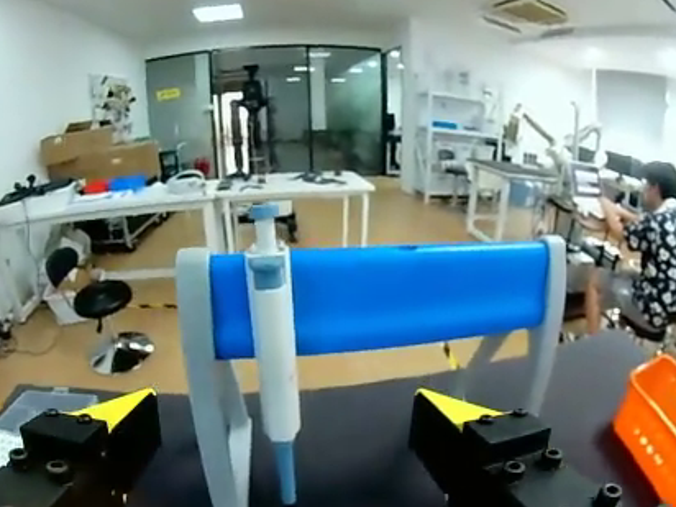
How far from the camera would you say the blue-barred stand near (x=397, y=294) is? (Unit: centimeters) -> 22.9cm
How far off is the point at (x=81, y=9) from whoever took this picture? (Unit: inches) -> 87.0in
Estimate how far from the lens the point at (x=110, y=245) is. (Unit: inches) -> 106.6in
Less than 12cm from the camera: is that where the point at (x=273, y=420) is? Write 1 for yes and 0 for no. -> 0
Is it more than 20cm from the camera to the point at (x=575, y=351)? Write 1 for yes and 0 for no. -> 1
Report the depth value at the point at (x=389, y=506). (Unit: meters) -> 0.294m
